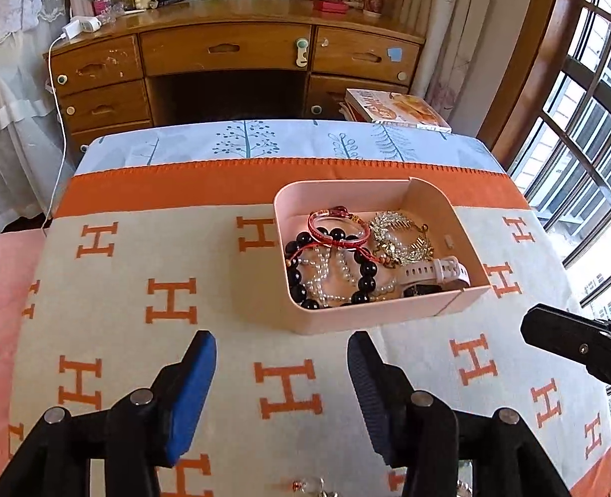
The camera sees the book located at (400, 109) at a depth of 28.1 inches.
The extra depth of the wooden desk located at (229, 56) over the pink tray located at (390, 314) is 20.2 inches.
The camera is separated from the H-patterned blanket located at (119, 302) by 9.2 inches.
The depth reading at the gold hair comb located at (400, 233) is 12.3 inches.
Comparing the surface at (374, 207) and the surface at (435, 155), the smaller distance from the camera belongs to the surface at (374, 207).
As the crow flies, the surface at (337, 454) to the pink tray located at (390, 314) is 4.6 inches.
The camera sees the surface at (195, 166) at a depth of 13.5 inches.
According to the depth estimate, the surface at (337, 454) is 7.4 inches from the camera.
